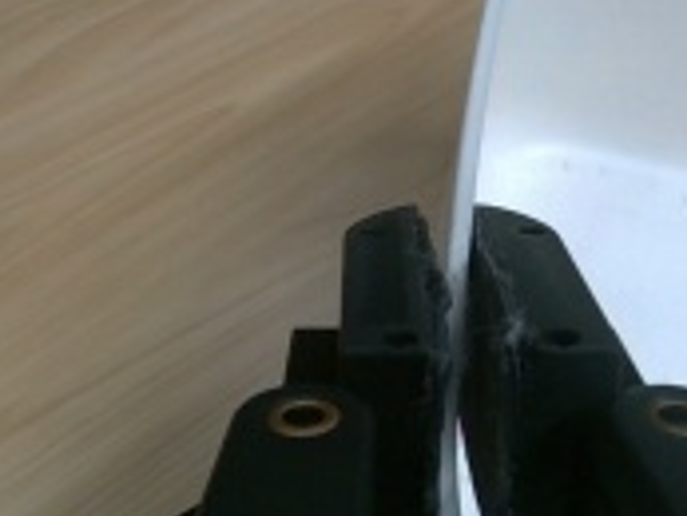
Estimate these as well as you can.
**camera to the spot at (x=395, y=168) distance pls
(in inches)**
The camera is 12.1 in from the spot at (x=395, y=168).

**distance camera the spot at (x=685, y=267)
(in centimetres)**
I'd estimate 27.2 cm.

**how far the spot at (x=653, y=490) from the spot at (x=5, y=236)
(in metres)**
The distance is about 0.244 m.

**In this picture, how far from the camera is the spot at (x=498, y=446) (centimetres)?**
Maybe 8.2 cm.

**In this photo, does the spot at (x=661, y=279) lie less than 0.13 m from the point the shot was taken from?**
no

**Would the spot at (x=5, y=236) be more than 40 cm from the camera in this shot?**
no

